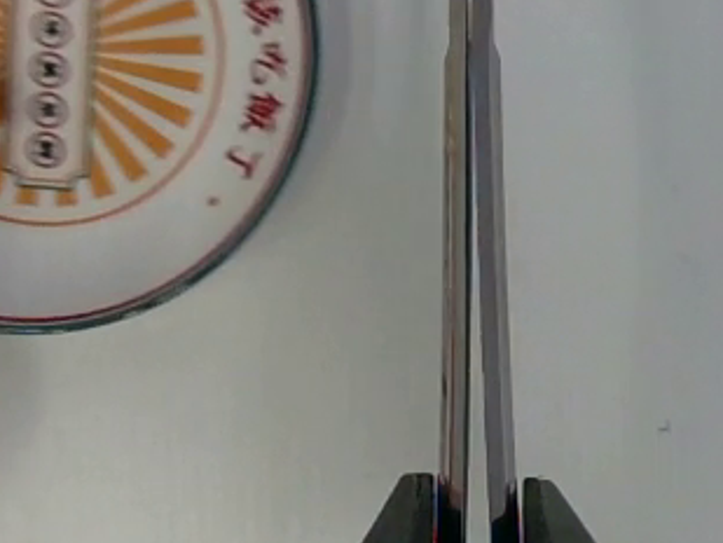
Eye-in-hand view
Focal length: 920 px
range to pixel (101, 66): 35 cm
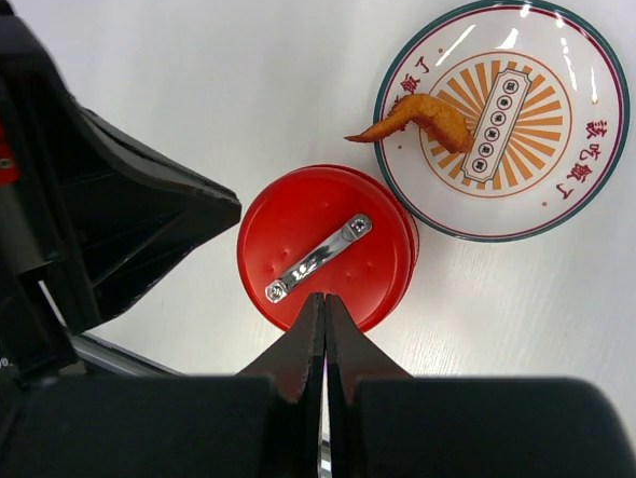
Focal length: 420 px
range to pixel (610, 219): 34 cm
